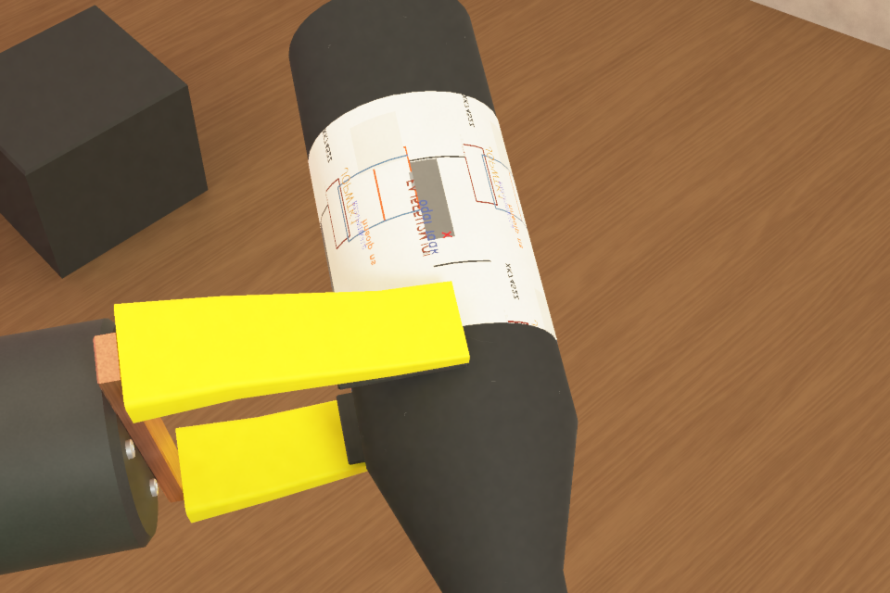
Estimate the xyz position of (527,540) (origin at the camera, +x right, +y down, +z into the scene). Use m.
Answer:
(0.021, 0.062, 0.318)

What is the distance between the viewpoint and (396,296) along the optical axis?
323 mm

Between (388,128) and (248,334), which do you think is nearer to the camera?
(248,334)

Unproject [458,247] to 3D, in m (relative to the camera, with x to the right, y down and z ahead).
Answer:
(0.004, -0.013, 0.340)

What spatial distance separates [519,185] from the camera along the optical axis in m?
1.998

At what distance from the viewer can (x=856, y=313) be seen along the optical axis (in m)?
1.853

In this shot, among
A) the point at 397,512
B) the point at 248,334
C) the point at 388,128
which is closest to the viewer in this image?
the point at 248,334

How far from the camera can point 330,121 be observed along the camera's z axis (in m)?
0.367

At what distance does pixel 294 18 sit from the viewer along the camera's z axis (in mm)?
2236

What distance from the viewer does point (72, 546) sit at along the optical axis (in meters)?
0.325

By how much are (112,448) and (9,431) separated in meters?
0.026

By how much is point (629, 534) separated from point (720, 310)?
40.2 centimetres

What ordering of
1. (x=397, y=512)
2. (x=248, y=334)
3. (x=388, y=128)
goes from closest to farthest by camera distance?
1. (x=248, y=334)
2. (x=397, y=512)
3. (x=388, y=128)

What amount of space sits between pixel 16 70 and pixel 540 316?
1631mm

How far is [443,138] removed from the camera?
1.165 feet

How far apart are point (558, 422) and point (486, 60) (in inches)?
74.81

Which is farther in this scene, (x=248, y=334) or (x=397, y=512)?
(x=397, y=512)

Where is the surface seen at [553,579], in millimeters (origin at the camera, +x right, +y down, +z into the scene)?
(28, 72, 320)

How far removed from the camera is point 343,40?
372mm

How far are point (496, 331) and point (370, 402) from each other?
39 mm

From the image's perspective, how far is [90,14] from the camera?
1.885 meters

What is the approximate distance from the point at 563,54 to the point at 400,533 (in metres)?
0.964
